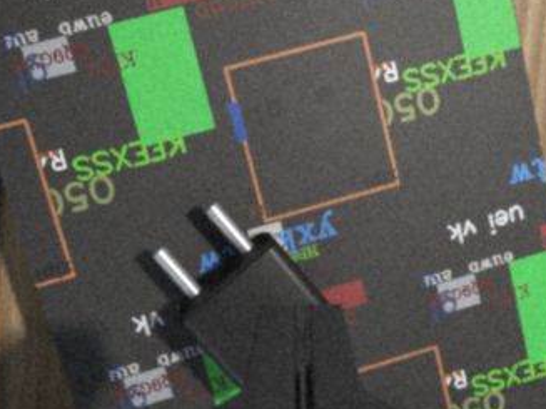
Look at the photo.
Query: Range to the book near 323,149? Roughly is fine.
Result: roughly 23 cm
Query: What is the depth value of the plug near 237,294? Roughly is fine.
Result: roughly 21 cm
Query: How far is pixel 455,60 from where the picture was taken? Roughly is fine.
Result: roughly 23 cm
